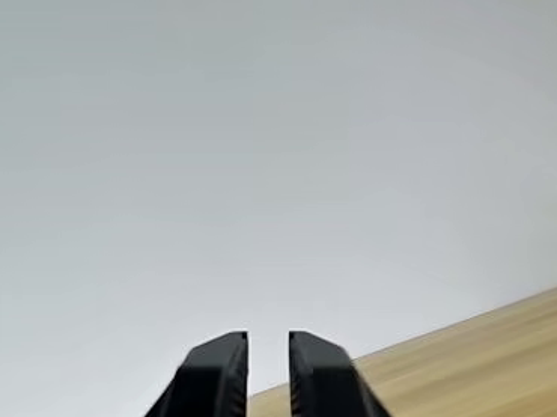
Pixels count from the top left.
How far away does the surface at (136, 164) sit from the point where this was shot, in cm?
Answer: Roughly 67.7 centimeters.
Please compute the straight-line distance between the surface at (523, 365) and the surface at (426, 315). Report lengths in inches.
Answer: 8.6 inches
